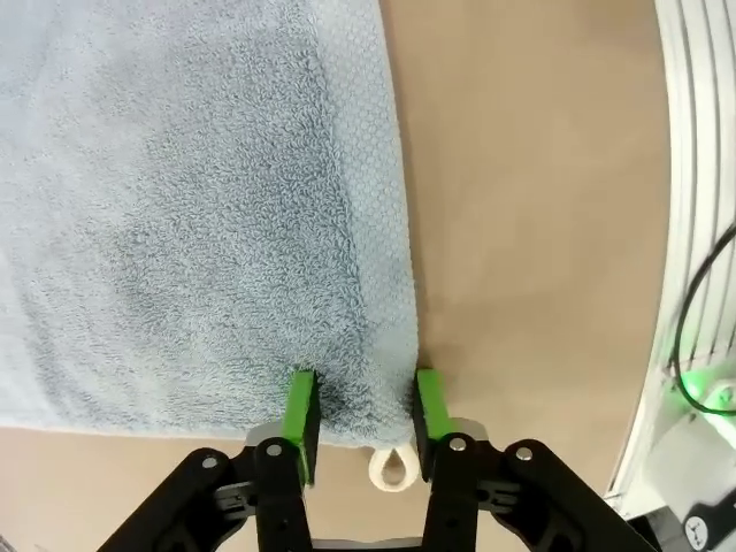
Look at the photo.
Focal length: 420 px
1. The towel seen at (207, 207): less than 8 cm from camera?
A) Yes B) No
B) No
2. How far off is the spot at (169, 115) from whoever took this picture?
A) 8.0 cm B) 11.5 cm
B) 11.5 cm
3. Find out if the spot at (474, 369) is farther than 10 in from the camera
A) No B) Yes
A) No
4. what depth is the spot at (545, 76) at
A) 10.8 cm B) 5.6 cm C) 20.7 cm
A) 10.8 cm
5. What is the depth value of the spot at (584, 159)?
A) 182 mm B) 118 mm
B) 118 mm
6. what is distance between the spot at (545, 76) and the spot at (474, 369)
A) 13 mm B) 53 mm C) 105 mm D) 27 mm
C) 105 mm
